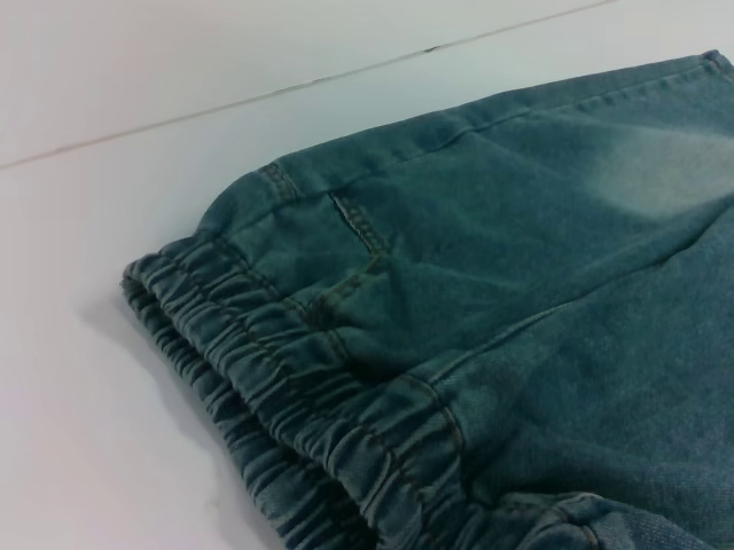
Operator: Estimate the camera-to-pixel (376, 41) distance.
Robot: 53.7 cm
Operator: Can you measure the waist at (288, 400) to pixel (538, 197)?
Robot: 20.3 cm
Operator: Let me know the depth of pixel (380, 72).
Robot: 49.6 cm
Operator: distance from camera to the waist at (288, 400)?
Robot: 24.4 cm
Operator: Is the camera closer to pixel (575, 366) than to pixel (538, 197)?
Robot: yes
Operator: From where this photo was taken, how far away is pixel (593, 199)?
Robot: 38.6 cm
